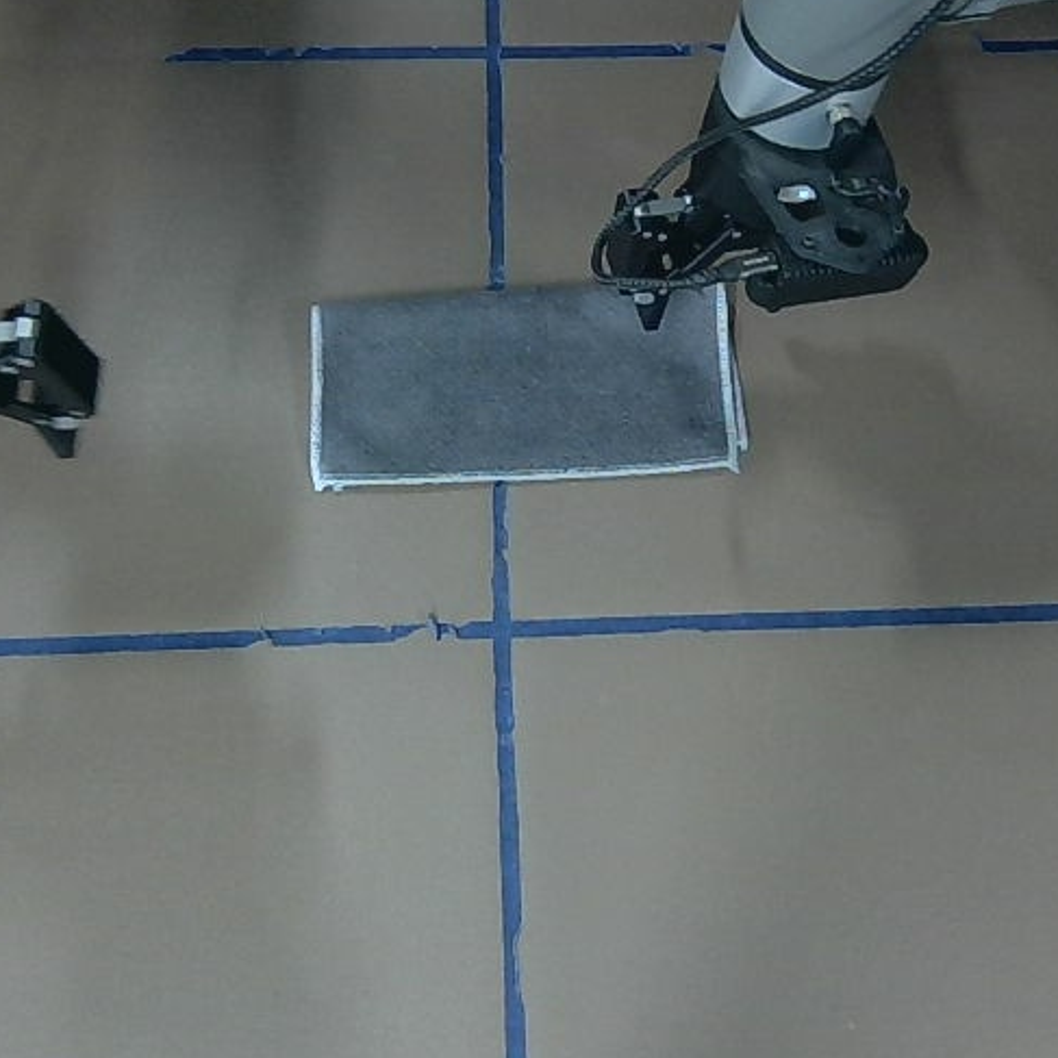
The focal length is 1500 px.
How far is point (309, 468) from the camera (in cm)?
86.8
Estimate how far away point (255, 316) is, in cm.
91.3
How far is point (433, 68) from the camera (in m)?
0.99
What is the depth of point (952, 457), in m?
0.89
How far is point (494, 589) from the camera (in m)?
0.84
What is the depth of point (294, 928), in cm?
76.8
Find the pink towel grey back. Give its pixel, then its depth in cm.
(578, 381), 89.0 cm
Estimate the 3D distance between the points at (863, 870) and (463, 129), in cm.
51.7
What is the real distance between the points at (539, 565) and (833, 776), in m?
0.20
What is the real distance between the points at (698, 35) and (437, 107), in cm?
18.4
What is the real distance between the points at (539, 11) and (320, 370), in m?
0.30
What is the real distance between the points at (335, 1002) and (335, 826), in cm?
8.7
